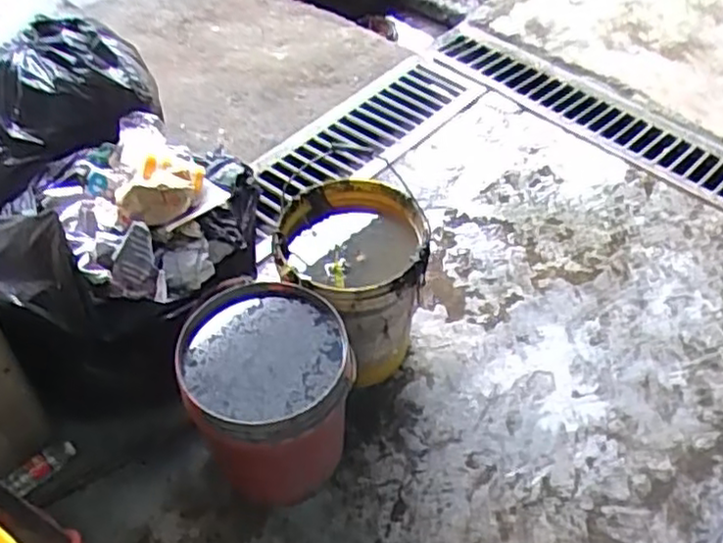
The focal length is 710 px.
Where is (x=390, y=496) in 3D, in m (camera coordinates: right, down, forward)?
(0.061, 0.473, 1.504)

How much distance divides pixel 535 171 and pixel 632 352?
733 millimetres

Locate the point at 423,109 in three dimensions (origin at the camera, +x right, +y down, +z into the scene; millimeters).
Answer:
(237, -616, 2715)

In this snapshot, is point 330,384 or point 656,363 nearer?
point 330,384

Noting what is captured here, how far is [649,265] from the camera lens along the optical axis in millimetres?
1969

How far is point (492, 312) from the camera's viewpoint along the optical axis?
6.061 ft

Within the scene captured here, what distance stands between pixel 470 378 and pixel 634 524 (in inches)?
18.29

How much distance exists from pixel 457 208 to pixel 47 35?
1.21 meters

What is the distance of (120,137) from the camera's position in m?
1.62

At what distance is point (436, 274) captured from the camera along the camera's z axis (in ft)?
6.45

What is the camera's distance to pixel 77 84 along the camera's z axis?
1.81 m

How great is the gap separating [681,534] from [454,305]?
74.6 cm

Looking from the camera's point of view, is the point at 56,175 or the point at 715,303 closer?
the point at 56,175

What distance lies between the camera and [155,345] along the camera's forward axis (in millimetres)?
1394

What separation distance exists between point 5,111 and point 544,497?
1.57m

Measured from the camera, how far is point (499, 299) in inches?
74.54

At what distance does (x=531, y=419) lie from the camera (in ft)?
5.29

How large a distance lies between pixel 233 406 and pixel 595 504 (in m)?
0.79

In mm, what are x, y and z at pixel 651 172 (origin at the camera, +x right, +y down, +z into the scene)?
(923, -313, 2268)

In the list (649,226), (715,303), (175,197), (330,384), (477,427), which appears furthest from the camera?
(649,226)

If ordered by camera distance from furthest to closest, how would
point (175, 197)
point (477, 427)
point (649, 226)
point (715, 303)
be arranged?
1. point (649, 226)
2. point (715, 303)
3. point (477, 427)
4. point (175, 197)

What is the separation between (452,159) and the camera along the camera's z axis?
236.9cm
